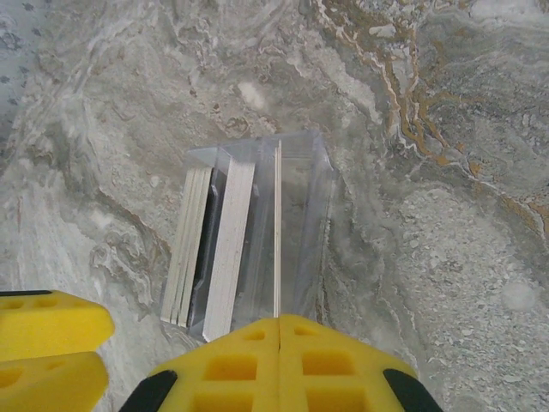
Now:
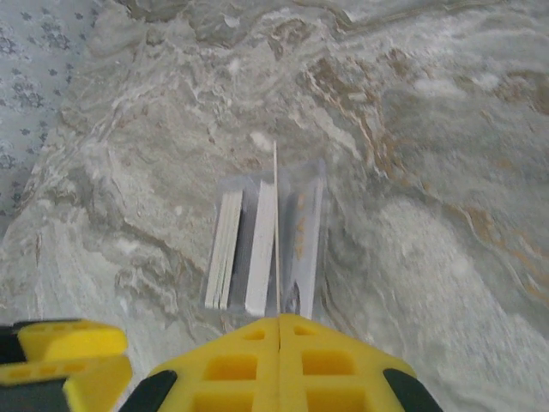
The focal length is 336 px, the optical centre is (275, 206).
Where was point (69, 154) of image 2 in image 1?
[47, 106]
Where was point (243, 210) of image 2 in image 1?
[211, 194]
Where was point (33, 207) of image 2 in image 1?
[15, 166]
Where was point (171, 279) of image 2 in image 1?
[145, 263]
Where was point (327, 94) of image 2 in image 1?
[339, 28]
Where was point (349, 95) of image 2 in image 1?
[370, 28]
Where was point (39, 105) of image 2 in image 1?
[16, 47]
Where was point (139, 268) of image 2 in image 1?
[113, 246]
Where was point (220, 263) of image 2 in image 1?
[180, 266]
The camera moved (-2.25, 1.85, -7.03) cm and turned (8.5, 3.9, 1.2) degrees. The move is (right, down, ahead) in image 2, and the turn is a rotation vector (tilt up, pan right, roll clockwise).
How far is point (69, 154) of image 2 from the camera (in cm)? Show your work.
Match in image 1: (47, 106)
Lens distortion: small
With the camera's turn undone = (47, 106) rotated by (-8.5, -3.9, -1.2) degrees = (18, 160)
Disparity in x = 18 - 69 = -51 px
Pixels from centre = 18 - 275 = -257 px
Depth = (focal length · move right - pixels from centre · move ahead) / disparity = (336 · (-2.25) - (-257) · (-7.03)) / (-51) = (-756 - 1806.71) / (-51) = -2562.71 / (-51) = 50.2 cm
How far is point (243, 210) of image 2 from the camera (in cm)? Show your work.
Match in image 1: (211, 194)
Lens distortion: small
With the camera's turn undone = (211, 194) rotated by (-8.5, -3.9, -1.2) degrees = (187, 246)
Disparity in x = 187 - 243 = -56 px
Pixels from centre = 187 - 275 = -88 px
Depth = (focal length · move right - pixels from centre · move ahead) / disparity = (336 · (-2.25) - (-88) · (-7.03)) / (-56) = (-756 - 618.64) / (-56) = -1374.64 / (-56) = 24.5 cm
